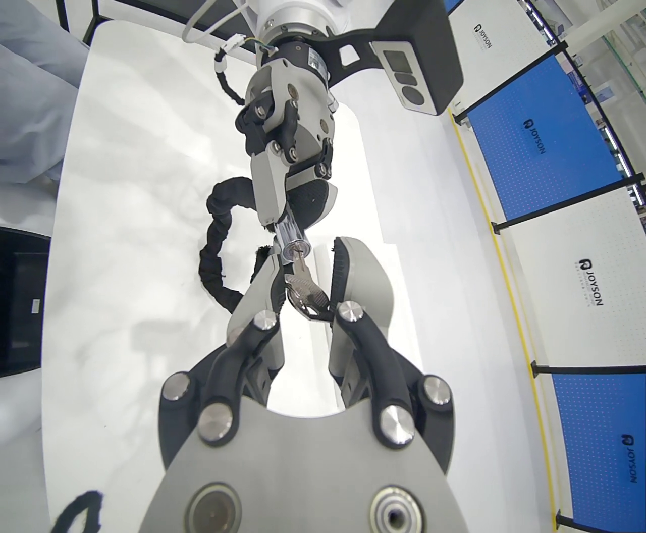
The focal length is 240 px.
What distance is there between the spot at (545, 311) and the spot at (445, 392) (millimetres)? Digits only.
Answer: 3408
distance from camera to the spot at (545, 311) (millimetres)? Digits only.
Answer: 2412
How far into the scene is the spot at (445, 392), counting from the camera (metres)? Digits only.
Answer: 0.065
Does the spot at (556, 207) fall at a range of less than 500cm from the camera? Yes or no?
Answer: yes
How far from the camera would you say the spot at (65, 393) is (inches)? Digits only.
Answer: 9.9
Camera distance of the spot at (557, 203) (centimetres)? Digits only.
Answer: 221.1
